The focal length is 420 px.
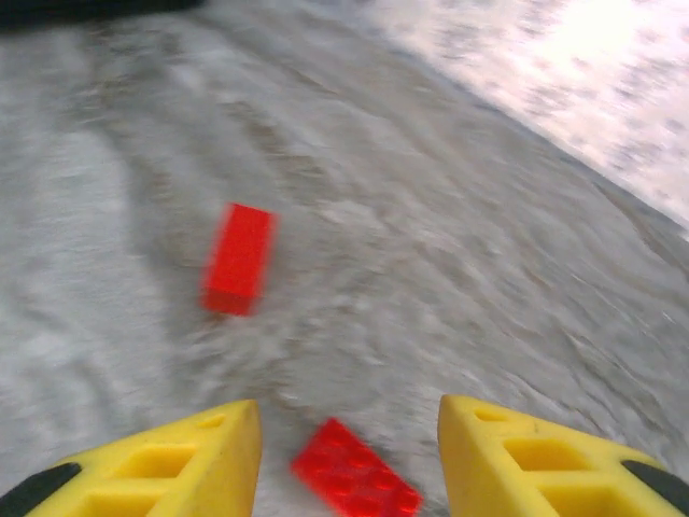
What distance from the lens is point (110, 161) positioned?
276mm

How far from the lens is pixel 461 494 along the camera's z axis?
0.254ft

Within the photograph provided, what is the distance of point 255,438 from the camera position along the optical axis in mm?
91

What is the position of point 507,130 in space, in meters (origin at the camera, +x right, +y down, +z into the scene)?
(0.177, -0.140, 0.459)

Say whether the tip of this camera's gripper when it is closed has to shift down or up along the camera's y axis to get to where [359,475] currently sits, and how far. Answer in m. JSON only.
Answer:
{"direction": "down", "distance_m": 0.073}

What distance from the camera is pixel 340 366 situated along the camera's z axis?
25.9 centimetres

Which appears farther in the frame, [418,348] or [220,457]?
[418,348]

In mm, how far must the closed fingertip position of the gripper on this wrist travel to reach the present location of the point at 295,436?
153

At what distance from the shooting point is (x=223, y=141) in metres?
0.316

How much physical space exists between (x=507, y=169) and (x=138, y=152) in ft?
1.096

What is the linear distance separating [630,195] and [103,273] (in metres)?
0.531

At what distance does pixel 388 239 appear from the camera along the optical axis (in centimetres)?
32.3

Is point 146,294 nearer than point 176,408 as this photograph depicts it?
No

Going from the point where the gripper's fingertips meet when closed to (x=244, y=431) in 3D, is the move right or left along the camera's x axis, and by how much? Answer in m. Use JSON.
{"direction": "left", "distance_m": 0.021}

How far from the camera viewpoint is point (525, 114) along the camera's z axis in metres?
0.473

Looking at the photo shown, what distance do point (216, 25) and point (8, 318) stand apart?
0.302 meters

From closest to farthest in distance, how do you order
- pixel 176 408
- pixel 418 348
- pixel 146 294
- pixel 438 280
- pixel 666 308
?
1. pixel 176 408
2. pixel 146 294
3. pixel 418 348
4. pixel 438 280
5. pixel 666 308

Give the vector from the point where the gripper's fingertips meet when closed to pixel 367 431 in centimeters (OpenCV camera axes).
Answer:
(1.2, 6.5, 15.1)

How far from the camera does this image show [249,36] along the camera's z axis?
39.0 cm

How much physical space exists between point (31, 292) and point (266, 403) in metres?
0.138

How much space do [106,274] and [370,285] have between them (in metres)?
0.165

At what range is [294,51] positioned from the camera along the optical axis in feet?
1.315

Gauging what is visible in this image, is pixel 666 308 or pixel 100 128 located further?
pixel 666 308

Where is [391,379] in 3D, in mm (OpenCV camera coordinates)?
(29, 76, 266)

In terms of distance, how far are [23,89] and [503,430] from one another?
1.153 feet

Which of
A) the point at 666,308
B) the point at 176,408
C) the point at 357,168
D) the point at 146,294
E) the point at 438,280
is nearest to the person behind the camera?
the point at 176,408

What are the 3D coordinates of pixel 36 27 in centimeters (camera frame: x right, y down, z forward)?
(-22.8, -17.1, 30.7)
